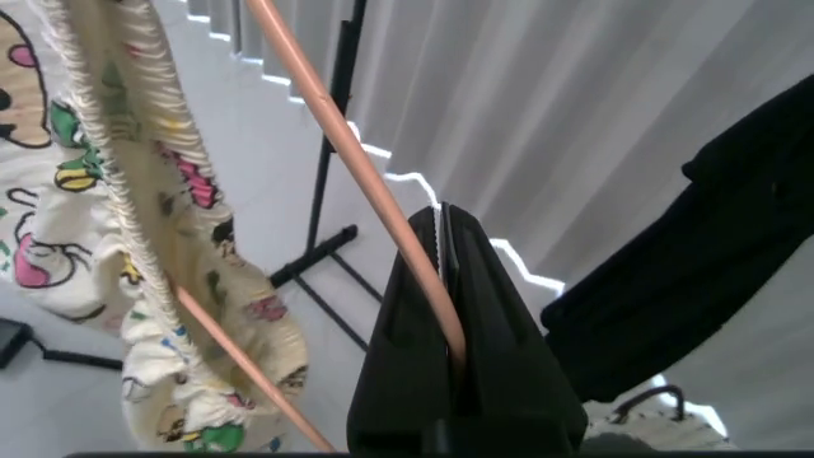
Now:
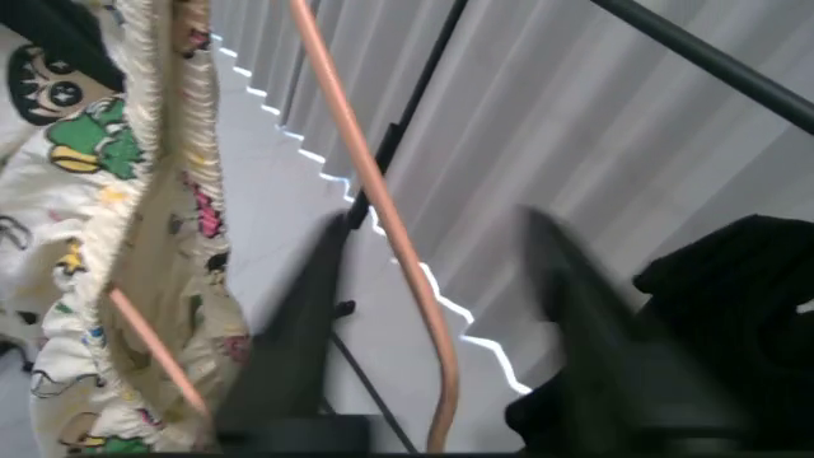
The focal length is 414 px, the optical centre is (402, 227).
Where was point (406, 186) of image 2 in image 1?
[380, 98]
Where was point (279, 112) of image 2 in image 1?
[229, 38]
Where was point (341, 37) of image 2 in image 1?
out of view
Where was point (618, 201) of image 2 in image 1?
[616, 64]
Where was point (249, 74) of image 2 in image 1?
[185, 1]
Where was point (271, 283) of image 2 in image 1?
[265, 224]
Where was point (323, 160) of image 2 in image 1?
[291, 82]
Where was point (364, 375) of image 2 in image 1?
[378, 296]
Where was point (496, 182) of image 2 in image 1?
[479, 69]
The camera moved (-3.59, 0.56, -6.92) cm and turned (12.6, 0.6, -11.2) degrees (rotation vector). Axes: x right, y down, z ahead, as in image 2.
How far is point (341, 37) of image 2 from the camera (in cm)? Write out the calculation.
In image 1: out of view, so can't triangulate
Estimated depth: about 172.1 cm
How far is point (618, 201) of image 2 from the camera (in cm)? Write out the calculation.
In image 1: (616, 64)
Lens distortion: small
Corrected for the turn = (616, 64) rotated by (-12.6, -0.6, 11.2) degrees = (618, 203)
Parallax in y = 203 - 201 = 2 px, too small to triangulate
Estimated depth: about 115.9 cm
